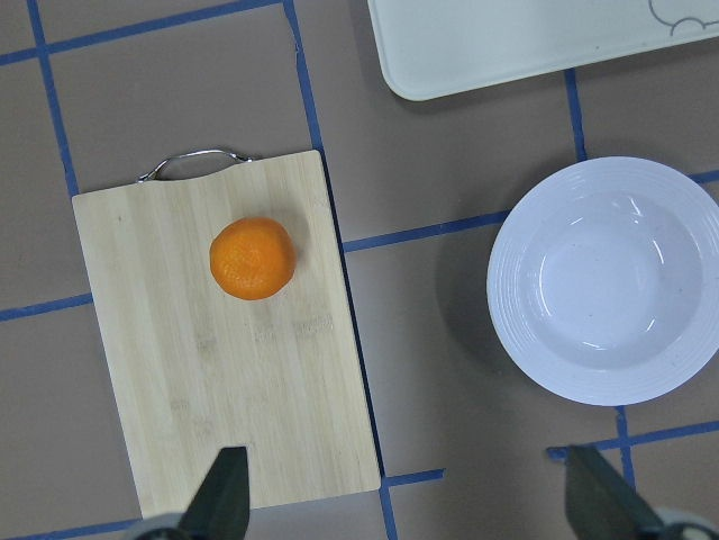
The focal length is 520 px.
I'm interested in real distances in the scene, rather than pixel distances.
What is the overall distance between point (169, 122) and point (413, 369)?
0.33 m

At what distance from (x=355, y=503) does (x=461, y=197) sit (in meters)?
0.32

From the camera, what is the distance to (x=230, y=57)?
488 millimetres

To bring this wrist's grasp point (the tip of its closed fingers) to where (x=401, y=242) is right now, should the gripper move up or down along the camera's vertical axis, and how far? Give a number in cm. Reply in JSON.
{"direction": "up", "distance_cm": 8.6}

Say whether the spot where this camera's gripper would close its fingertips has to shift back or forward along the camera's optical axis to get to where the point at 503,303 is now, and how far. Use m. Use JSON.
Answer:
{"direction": "forward", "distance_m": 0.311}

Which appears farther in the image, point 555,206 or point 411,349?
point 411,349

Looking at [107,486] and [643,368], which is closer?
[643,368]

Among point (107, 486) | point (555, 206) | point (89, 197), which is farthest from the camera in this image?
point (107, 486)

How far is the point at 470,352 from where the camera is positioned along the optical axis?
50.7cm

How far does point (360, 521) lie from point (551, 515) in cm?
19.1

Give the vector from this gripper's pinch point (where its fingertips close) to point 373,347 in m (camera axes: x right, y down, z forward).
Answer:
(-0.002, 0.016, 0.349)

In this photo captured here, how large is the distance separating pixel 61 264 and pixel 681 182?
1.907 feet

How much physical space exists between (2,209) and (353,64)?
14.50 inches

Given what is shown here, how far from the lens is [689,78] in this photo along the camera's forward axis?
18.72 inches

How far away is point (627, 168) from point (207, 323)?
409mm

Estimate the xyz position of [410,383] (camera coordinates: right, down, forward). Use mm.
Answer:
(47, 109, 511)

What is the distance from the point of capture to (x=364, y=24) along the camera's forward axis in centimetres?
48.0

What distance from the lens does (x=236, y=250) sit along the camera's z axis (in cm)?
42.2

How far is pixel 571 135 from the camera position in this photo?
0.48 m

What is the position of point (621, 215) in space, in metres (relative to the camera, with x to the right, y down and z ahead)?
(0.236, -0.052, 0.475)

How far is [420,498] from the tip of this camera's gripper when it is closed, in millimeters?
401

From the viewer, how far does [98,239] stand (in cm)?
49.8

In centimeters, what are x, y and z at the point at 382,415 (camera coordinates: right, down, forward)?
(2.0, 14.2, 51.4)

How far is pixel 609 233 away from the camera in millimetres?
483

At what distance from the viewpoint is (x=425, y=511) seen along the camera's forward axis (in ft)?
1.71

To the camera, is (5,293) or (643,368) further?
(5,293)

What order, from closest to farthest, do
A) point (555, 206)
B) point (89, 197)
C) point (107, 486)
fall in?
1. point (555, 206)
2. point (89, 197)
3. point (107, 486)
